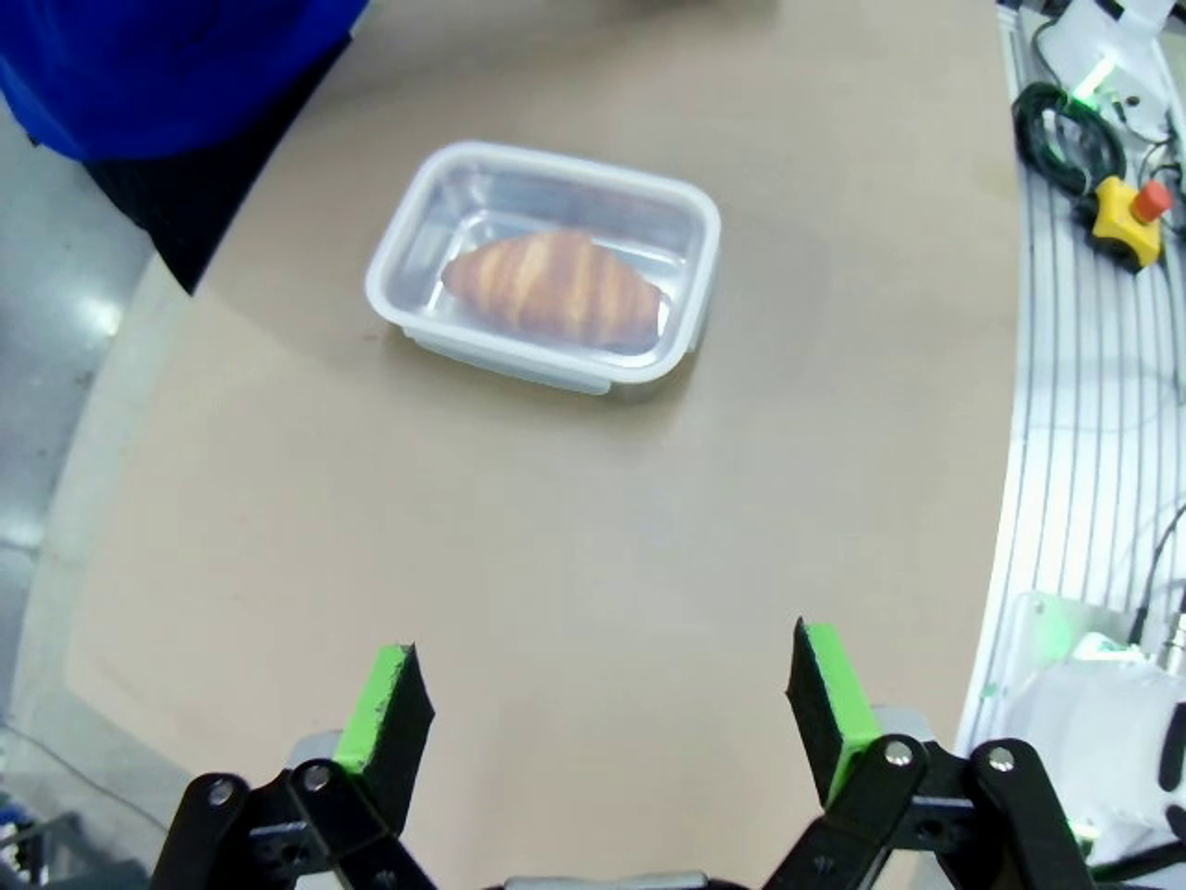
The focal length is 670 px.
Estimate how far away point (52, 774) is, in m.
1.239
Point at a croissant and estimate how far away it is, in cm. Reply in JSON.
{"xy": [558, 286], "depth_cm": 39.1}
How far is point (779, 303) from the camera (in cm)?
42.3
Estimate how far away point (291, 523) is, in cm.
39.8
